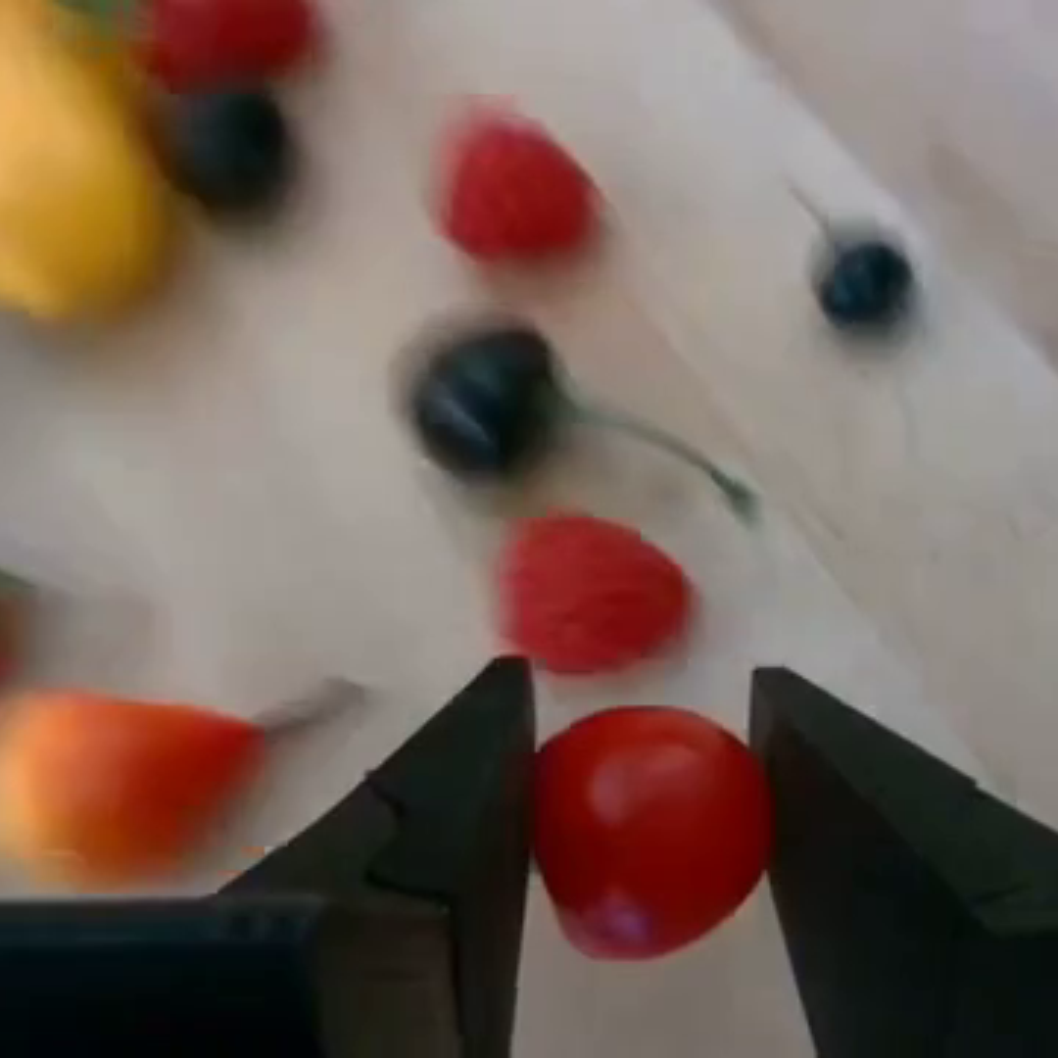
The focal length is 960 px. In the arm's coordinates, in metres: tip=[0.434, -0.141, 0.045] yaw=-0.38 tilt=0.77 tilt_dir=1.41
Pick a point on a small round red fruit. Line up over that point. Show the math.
Small round red fruit: at (650, 833)
Going straight down, the gripper lands at: (642, 704)
Gap right in the picture ≈ 0.003 m
Gap up in the picture ≈ -0.016 m
Picture right, in the arm's axes = (cos(yaw), sin(yaw)) = (cos(-0.38), sin(-0.38)) = (0.929, -0.371)
Picture up, in the arm's axes = (-sin(yaw), cos(yaw)) = (0.371, 0.929)
Move = gap right * picture right + gap up * picture up = 0.003 * (0.929, -0.371) + (-0.016) * (0.371, 0.929) = (-0.003, -0.016) m
Goal = tip + move = (0.434, -0.141) + (-0.003, -0.016) = (0.431, -0.157) m
Distance to move = sqrt((-0.003)^2 + (-0.016)^2) = 0.016 m
Already lined up (within 0.02 m)? 0.016 < 0.02, so yes
